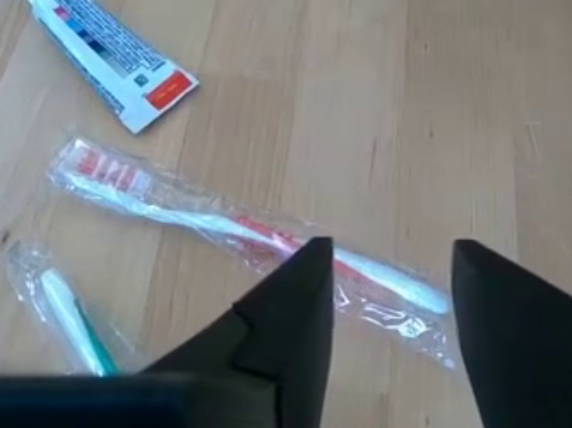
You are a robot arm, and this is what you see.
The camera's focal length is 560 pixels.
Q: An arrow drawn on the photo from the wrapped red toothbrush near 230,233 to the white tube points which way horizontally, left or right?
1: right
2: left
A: 2
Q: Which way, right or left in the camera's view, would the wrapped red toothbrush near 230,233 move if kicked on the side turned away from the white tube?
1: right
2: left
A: 2
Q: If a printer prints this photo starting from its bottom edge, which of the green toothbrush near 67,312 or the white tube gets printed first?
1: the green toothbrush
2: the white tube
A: 1
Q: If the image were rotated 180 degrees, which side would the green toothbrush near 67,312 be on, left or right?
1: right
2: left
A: 1
